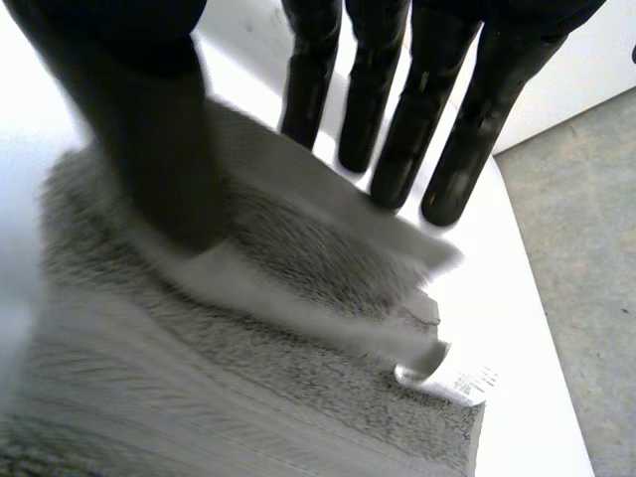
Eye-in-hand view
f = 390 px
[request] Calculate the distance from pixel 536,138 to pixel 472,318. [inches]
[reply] 19.6 inches
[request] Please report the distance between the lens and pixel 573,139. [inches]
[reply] 27.5 inches
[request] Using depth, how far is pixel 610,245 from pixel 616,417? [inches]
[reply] 9.6 inches
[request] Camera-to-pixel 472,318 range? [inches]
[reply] 16.7 inches
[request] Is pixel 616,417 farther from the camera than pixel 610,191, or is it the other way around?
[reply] Pixel 610,191
